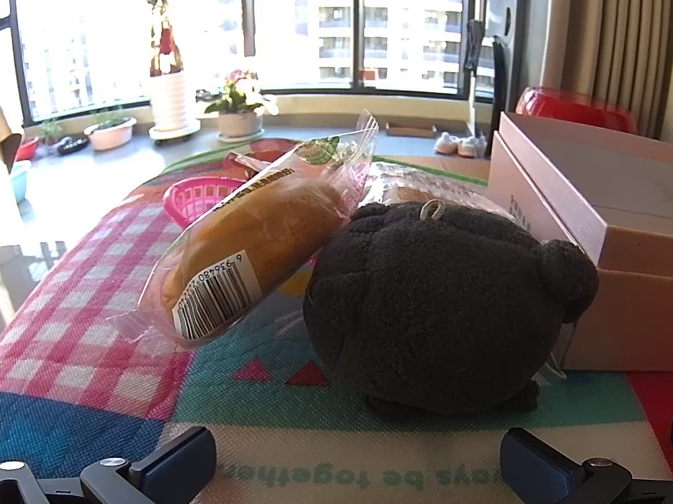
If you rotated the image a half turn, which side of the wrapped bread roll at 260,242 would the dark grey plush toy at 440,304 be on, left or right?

Left.

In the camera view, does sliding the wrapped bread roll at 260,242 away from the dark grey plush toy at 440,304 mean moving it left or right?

Left.

